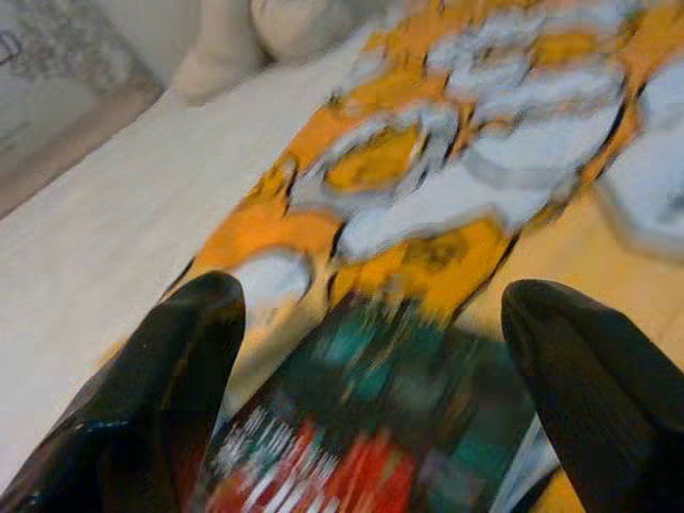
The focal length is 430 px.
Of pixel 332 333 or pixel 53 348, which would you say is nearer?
pixel 332 333

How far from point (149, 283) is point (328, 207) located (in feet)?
0.689

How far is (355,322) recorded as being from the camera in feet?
0.922

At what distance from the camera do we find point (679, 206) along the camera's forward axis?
10.19 inches

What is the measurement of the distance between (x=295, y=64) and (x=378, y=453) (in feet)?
2.907

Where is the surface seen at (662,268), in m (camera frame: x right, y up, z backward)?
(0.172, -0.010, -0.232)

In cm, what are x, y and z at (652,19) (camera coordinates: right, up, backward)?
(34.8, 26.0, -48.6)

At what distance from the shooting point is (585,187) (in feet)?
1.009

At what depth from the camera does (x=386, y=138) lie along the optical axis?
50.1 centimetres

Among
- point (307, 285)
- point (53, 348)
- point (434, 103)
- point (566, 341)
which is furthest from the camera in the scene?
point (434, 103)

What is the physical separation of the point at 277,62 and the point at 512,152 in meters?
0.750

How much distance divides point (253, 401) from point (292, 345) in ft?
0.143

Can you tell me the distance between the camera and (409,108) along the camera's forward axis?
21.37 inches

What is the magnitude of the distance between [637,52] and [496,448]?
44.7 centimetres

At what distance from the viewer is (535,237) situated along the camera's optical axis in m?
0.287

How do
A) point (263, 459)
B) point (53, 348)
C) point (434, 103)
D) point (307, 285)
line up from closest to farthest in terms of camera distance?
1. point (263, 459)
2. point (307, 285)
3. point (53, 348)
4. point (434, 103)

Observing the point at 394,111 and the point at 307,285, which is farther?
the point at 394,111

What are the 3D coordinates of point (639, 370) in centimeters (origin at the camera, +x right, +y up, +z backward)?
(4.4, -1.8, -6.3)

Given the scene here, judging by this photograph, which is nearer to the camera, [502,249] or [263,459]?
[263,459]

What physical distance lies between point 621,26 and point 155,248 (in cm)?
61.2

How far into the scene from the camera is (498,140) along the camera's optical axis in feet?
1.332

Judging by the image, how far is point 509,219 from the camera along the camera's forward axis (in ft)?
1.024

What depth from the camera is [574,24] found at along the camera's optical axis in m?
0.557
